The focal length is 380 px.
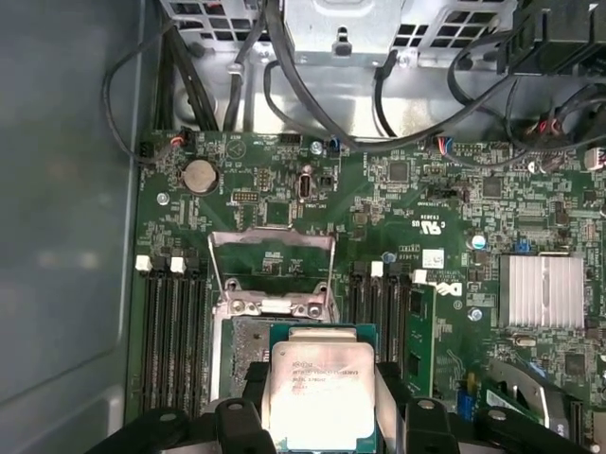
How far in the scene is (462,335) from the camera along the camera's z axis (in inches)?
8.94

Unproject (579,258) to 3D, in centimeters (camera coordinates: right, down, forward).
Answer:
(16.4, 1.6, 21.9)

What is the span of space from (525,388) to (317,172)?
0.156 m

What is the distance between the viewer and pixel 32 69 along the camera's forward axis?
14.3cm

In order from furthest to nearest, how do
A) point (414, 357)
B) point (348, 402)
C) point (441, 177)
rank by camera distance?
1. point (441, 177)
2. point (414, 357)
3. point (348, 402)

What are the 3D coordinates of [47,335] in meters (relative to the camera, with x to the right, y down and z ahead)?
(-0.110, 0.045, 0.161)

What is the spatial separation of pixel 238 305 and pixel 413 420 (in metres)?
0.144

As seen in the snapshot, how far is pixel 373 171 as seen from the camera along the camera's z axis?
23.4 centimetres

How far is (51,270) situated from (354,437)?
14.8 centimetres

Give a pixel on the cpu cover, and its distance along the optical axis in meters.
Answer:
(272, 236), 0.233 meters

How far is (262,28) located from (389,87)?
0.295 feet

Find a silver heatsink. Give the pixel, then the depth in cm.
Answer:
(544, 291), 21.5 cm

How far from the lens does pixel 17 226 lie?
141 mm

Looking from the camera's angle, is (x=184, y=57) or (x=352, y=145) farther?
(x=184, y=57)

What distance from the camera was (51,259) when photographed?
16.2cm

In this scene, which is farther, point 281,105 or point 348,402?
point 281,105

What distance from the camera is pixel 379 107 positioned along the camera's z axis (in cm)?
23.9

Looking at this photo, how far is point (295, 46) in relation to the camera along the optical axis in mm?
155

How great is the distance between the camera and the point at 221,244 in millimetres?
236
